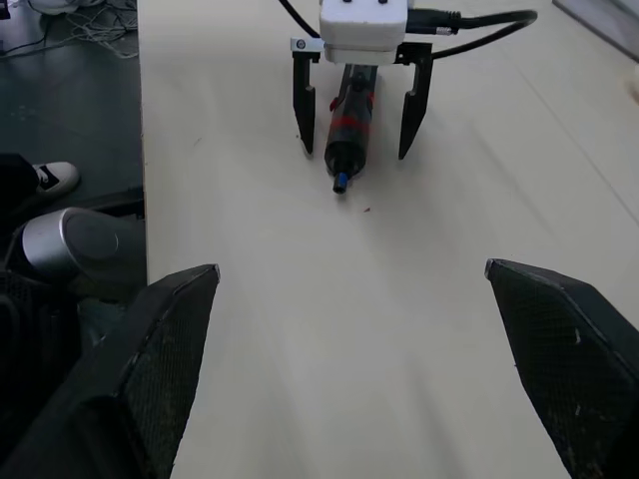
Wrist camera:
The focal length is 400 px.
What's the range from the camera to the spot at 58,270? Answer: 350 mm.
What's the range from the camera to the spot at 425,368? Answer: 236 mm.
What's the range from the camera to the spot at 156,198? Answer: 281 mm.
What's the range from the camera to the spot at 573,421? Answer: 69 mm.
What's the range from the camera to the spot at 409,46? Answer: 257 mm.
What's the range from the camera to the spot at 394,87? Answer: 363 mm.
